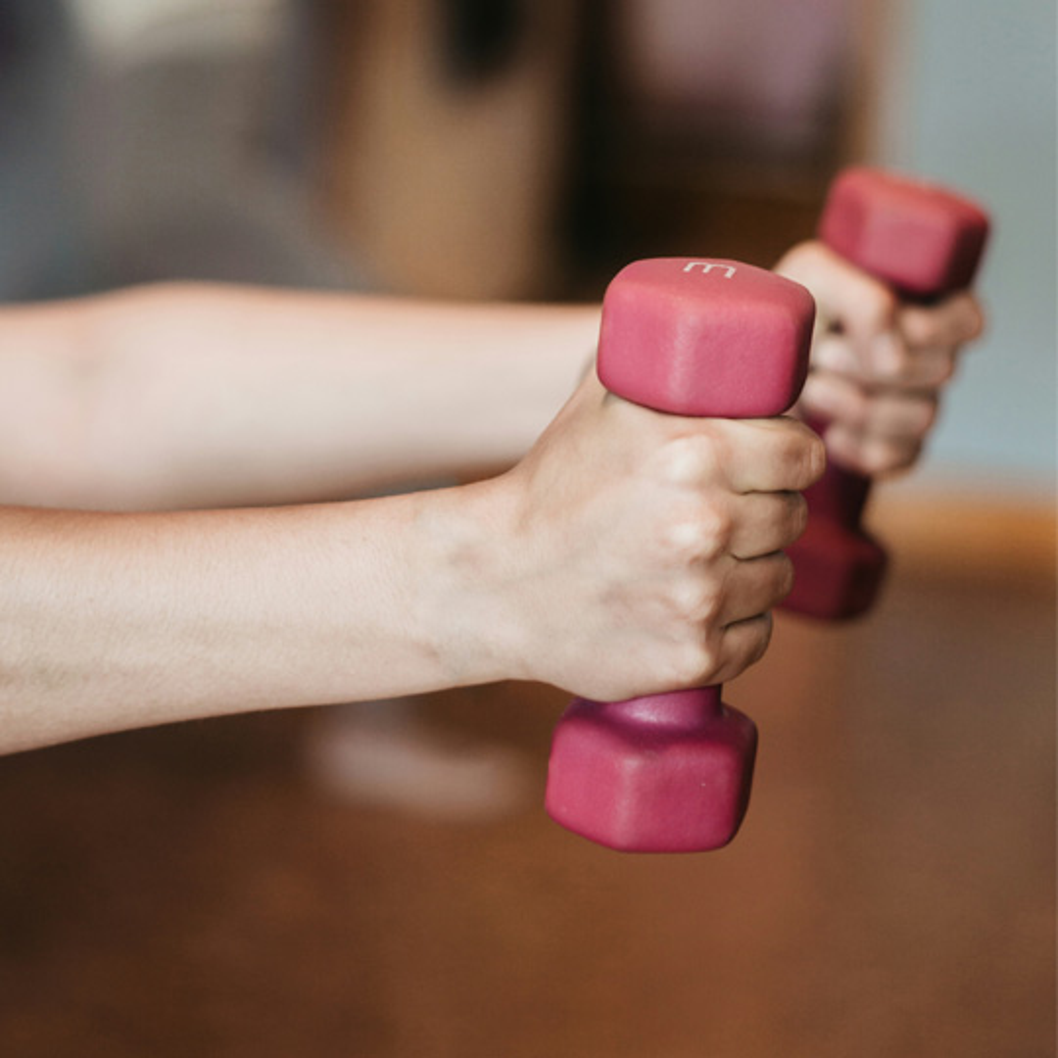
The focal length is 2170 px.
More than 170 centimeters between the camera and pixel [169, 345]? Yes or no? No.
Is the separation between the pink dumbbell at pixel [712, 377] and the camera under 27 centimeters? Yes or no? No.
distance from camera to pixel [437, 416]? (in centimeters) 88.8 centimeters.
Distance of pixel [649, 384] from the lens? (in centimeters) 60.6 centimeters.
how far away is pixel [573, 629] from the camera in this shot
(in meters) 0.619 meters.
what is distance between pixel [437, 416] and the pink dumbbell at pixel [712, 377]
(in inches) 11.7 inches.
